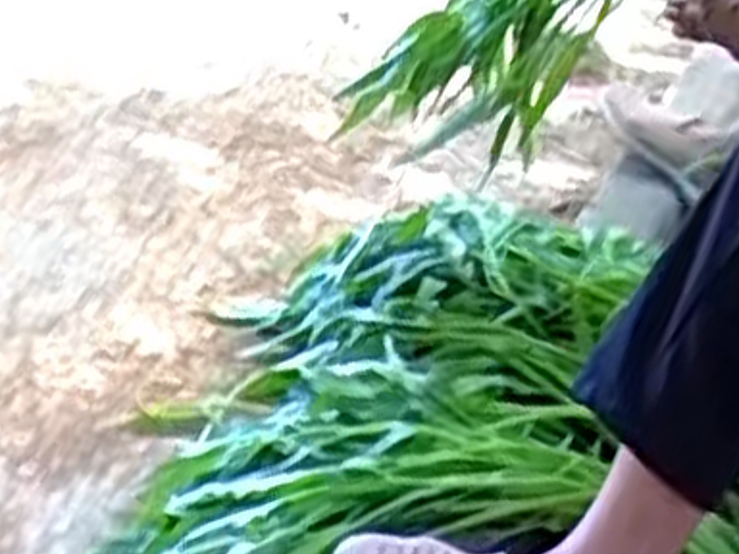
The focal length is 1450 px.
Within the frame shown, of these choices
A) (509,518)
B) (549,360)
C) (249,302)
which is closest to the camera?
(509,518)

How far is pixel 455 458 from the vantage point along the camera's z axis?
3.679 feet

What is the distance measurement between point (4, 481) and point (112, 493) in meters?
0.105

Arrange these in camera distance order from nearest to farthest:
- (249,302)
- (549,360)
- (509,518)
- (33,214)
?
(509,518) → (549,360) → (249,302) → (33,214)

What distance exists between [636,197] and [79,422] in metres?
0.673

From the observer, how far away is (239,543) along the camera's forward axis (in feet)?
3.595

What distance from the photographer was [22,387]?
1.415 metres

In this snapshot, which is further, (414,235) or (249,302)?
(249,302)

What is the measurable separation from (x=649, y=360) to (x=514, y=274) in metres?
0.346

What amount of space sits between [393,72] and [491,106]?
117mm

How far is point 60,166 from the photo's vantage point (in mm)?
1824

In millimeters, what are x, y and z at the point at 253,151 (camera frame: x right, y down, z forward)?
(-154, -168, 1928)

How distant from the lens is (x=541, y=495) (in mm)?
1111

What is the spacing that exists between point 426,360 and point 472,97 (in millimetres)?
258

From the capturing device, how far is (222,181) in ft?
5.962

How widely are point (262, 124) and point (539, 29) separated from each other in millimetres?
776

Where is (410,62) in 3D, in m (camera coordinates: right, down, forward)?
(0.036, -0.188, 1.264)

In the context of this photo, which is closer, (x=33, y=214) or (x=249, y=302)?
(x=249, y=302)

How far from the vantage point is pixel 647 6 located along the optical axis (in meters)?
2.227

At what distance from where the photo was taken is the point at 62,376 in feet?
4.710

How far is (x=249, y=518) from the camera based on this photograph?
1114 millimetres

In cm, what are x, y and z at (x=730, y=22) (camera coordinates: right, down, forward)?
(26.5, -18.7, 105.0)

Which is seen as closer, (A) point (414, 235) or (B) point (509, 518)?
(B) point (509, 518)
